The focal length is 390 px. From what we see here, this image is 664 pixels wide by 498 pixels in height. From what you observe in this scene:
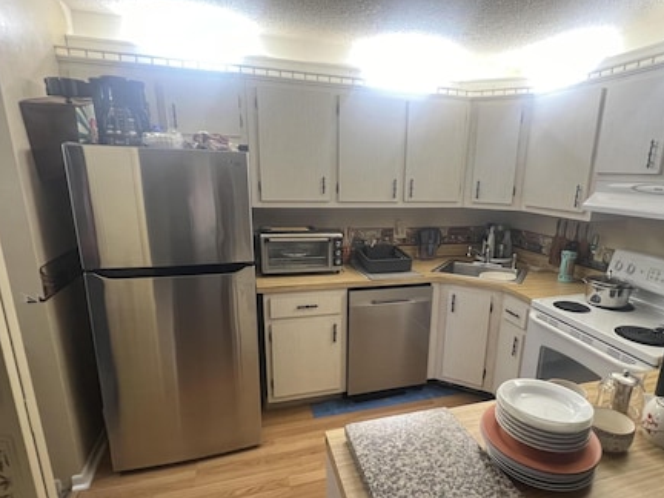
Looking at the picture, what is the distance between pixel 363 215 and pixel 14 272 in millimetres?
1977

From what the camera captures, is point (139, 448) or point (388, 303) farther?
point (388, 303)

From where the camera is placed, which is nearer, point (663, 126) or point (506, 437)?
point (506, 437)

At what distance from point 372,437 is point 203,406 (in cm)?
150

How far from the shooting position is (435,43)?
8.31 ft

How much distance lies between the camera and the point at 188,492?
1925 mm

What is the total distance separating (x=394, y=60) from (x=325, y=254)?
57.8 inches

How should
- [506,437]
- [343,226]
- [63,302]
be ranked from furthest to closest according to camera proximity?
[343,226]
[63,302]
[506,437]

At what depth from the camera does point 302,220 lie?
2.89 m

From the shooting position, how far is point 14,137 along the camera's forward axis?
1.72 metres

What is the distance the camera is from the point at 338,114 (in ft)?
8.37

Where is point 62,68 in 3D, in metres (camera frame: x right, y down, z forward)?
(-1.33, -0.90, 2.24)

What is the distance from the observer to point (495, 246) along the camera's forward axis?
2.90 m

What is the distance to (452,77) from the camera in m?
2.91

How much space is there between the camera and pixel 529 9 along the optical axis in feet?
6.33

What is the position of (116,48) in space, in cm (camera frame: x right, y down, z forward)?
(-116, -109, 242)

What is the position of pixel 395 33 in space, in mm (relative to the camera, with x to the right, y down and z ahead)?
(397, -1264, 2377)

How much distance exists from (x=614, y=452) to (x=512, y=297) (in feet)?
5.06

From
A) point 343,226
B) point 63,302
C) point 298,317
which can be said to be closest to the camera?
point 63,302

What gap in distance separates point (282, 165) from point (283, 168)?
20 mm

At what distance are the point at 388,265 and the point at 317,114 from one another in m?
1.05

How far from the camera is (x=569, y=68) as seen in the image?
2.53m
